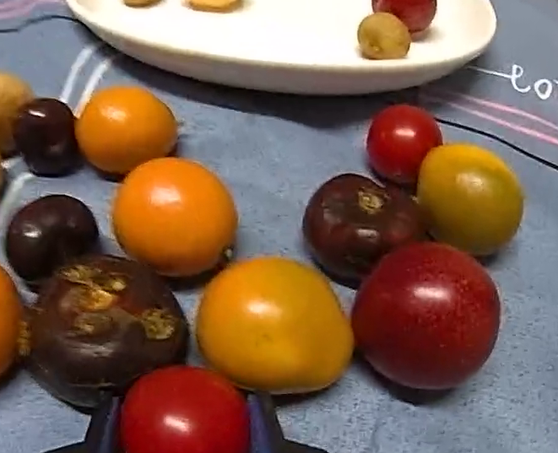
(1) the depth at the dark wrinkly fruit at pixel (107,326)?
Solution: 12.4 centimeters
(2) What is the true 3D distance from the dark wrinkly fruit at pixel (107,326) to the yellow-orange fruit at pixel (272,325)?
Solution: 4.2 centimeters
(3) More than 9 centimeters between the camera and the yellow-orange fruit at pixel (272,325)? Answer yes or no.
Solution: yes
(4) What's the distance between the small red tomato at pixel (186,430) and the spot at pixel (464,164)?
Solution: 12.7 centimeters
